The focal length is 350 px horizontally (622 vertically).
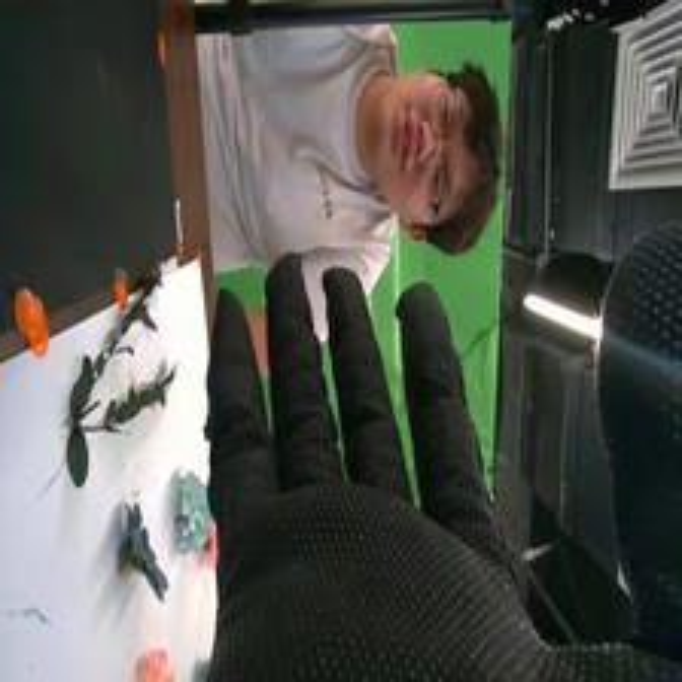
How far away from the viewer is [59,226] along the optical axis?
185mm

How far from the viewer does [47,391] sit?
172 mm

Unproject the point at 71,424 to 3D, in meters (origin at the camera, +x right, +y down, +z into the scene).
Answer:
(-0.150, 0.027, 0.187)

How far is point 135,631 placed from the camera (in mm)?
239

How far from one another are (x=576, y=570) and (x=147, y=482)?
2.38 m

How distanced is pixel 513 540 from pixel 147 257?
8.347 feet

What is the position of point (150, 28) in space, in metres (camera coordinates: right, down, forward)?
(-0.175, -0.157, 0.307)

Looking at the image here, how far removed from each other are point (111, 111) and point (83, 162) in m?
0.04

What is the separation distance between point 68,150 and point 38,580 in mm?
129

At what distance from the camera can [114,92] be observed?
244 millimetres

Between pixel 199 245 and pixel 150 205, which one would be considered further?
pixel 199 245

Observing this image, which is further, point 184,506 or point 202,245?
point 202,245

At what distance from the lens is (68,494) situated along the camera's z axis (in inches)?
7.19

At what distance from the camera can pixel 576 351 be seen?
1.80 m

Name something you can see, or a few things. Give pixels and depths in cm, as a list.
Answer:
- pale green rosette (190, 513): 30.7 cm
- dark leafy sprig (92, 403): 20.6 cm

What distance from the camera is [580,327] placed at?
1.73 m

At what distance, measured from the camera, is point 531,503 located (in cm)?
214.3

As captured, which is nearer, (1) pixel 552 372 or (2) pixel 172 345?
(2) pixel 172 345
